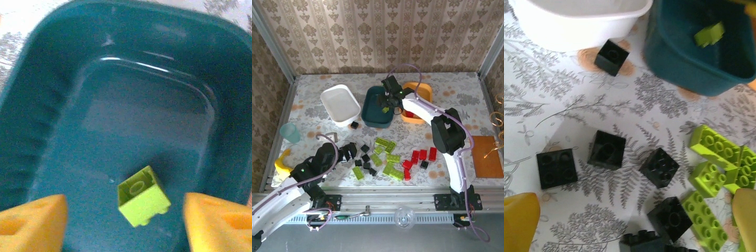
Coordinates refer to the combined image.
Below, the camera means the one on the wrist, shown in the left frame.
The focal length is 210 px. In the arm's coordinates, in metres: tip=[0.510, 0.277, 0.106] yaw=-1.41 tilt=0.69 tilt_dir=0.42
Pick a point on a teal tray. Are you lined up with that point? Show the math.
Teal tray: at (111, 105)
Where the gripper would land if lowered straight down: (139, 194)
Offset right in the image ≈ -0.028 m
Offset up in the image ≈ 0.076 m
Image right, in the arm's axes = (cos(yaw), sin(yaw)) = (cos(-1.41), sin(-1.41)) = (0.160, -0.987)
Image up, in the arm's axes = (-sin(yaw), cos(yaw)) = (0.987, 0.160)
Move = offset right * image right + offset up * image up = -0.028 * (0.160, -0.987) + 0.076 * (0.987, 0.160) = (0.071, 0.040) m
Goal = tip + move = (0.510, 0.277) + (0.071, 0.040) = (0.581, 0.317) m
Distance to move = sqrt(0.071^2 + 0.040^2) = 0.081 m
Lined up (within 0.02 m)? 0.081 >= 0.02, so no
